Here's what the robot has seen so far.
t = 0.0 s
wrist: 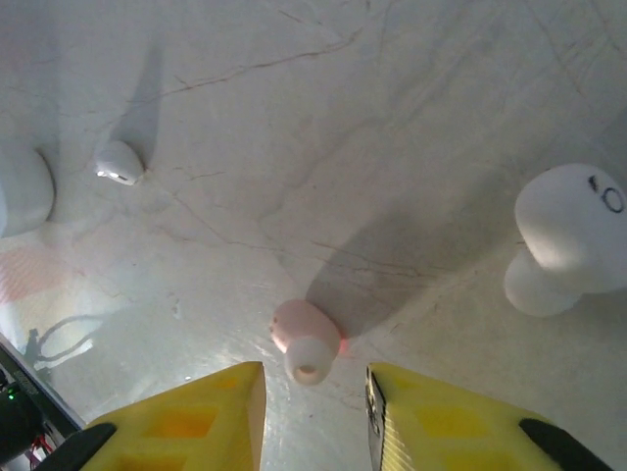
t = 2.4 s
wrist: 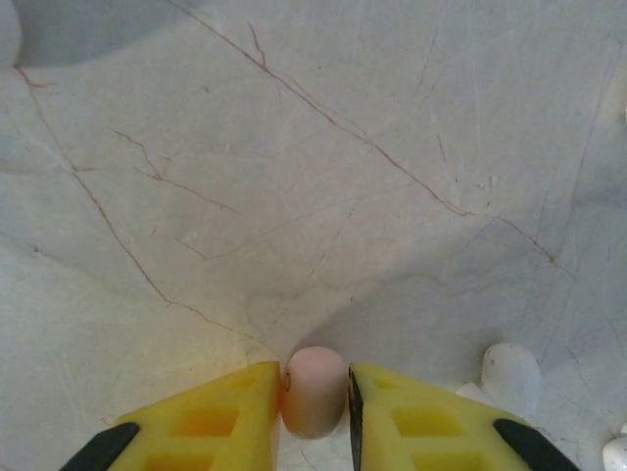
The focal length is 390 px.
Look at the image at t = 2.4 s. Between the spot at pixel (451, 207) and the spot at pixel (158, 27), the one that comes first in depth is the spot at pixel (158, 27).
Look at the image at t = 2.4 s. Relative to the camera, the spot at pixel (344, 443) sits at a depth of 0.11 metres.
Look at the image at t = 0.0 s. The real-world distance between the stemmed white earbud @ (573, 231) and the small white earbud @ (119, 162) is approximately 0.14 metres.
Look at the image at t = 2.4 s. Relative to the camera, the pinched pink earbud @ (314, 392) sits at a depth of 0.09 metres.
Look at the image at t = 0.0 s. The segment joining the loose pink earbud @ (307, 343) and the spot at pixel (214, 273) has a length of 0.06 metres.
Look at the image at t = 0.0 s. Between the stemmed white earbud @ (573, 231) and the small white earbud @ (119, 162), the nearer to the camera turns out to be the stemmed white earbud.
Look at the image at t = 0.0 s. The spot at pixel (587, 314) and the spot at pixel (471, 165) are 0.04 metres apart.
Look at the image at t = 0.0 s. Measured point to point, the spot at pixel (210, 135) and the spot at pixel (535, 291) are 0.10 metres apart.
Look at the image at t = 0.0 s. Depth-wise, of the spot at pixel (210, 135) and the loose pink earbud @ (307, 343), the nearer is the loose pink earbud @ (307, 343).
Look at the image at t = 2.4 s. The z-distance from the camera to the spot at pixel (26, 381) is 0.08 metres.
